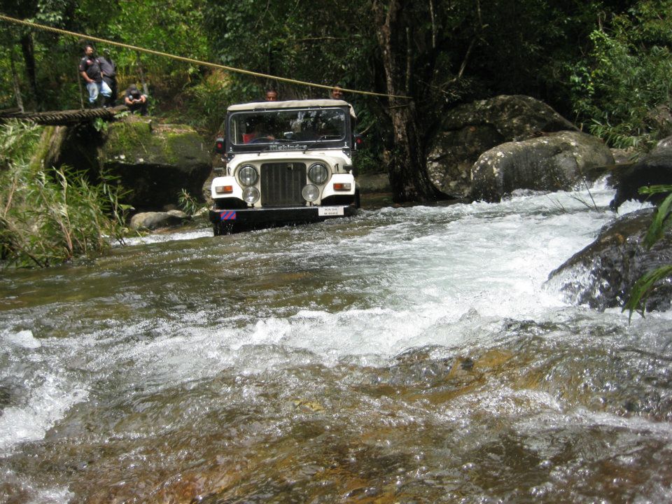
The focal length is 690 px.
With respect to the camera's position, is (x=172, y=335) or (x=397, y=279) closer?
(x=172, y=335)

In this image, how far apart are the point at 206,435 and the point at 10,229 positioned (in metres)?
5.09

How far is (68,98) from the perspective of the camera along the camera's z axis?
774 inches

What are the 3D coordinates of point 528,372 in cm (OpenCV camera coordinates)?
(82, 51, 292)

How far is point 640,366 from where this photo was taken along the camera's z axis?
2.83 meters

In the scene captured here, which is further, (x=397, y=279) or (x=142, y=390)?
(x=397, y=279)

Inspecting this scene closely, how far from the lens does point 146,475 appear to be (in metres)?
2.37

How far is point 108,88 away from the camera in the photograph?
14.0 metres

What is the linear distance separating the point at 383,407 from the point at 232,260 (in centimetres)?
385

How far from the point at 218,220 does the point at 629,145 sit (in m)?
6.16

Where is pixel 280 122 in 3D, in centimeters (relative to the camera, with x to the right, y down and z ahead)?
(-73, -171, 903)

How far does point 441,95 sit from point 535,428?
1068cm

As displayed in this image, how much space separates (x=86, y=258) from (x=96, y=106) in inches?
345

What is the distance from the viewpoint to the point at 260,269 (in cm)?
585

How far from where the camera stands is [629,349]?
9.90 ft

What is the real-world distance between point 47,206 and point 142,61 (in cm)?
1534

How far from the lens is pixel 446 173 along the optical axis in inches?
471

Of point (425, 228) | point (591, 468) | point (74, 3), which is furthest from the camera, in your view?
point (74, 3)

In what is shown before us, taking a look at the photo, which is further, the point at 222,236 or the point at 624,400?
the point at 222,236

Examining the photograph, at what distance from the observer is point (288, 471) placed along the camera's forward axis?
7.54ft

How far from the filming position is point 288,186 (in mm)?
8633

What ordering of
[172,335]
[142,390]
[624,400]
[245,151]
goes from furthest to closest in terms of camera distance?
[245,151] > [172,335] > [142,390] > [624,400]

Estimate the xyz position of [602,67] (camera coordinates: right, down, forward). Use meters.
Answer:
(5.24, -3.63, 13.51)
